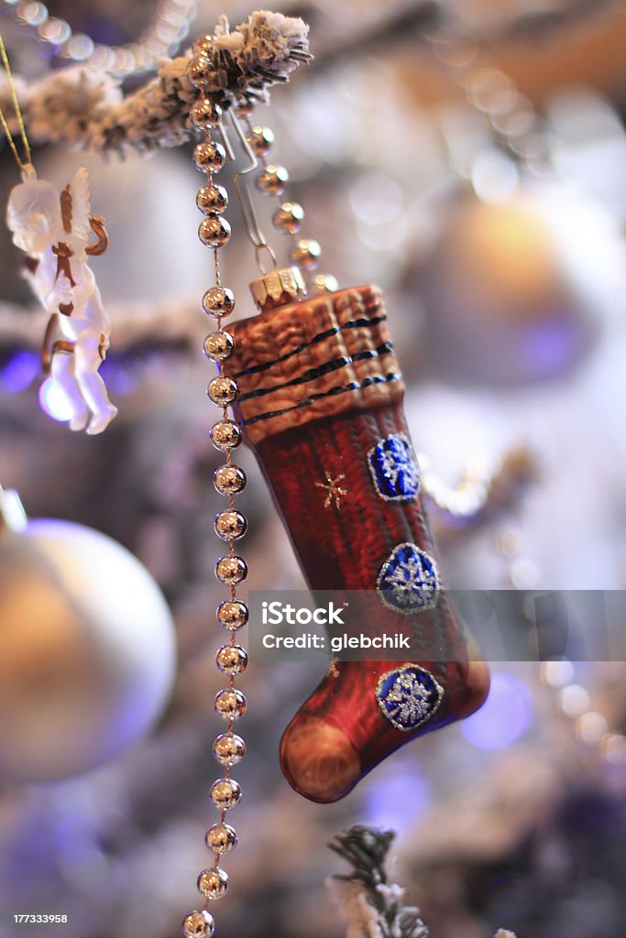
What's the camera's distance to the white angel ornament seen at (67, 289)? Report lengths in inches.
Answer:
12.4 in
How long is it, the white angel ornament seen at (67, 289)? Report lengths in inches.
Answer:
2.5 in
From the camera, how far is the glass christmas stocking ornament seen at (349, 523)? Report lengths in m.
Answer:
0.298 m
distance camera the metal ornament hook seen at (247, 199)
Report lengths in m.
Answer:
0.320 m
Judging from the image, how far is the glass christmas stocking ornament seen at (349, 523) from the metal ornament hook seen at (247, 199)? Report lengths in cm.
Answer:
8.4 cm
